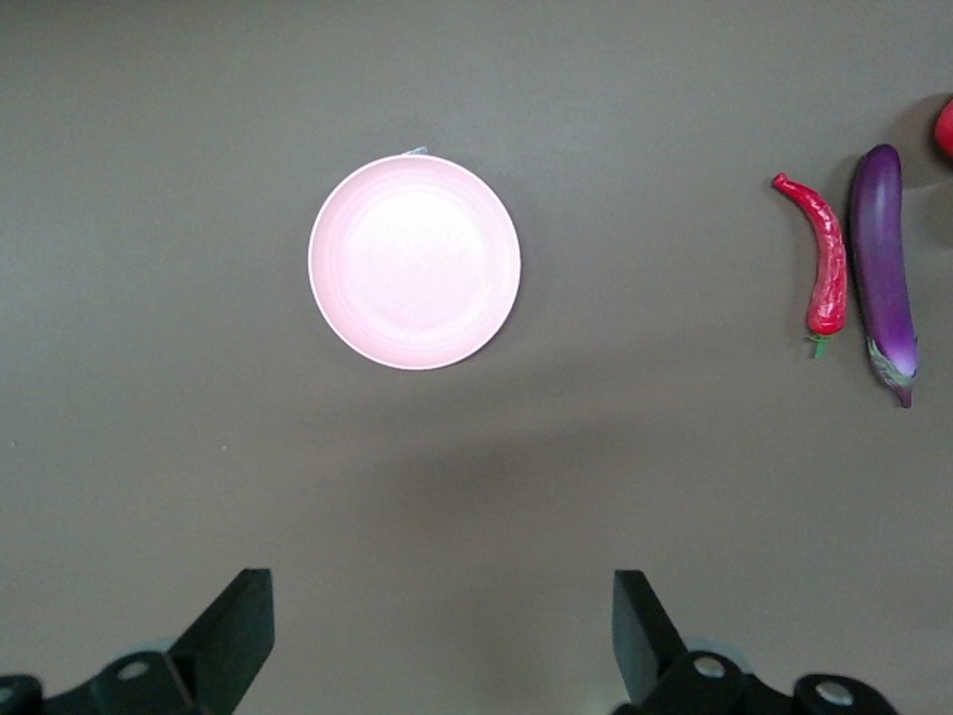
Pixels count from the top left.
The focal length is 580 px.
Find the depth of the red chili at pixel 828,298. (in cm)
53.9 cm

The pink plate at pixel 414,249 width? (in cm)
19.5 cm

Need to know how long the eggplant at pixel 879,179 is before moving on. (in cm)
22.9 cm

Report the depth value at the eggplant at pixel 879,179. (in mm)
511 mm

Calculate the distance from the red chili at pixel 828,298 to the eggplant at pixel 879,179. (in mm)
111 mm

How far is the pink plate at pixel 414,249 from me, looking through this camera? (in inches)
21.7 in

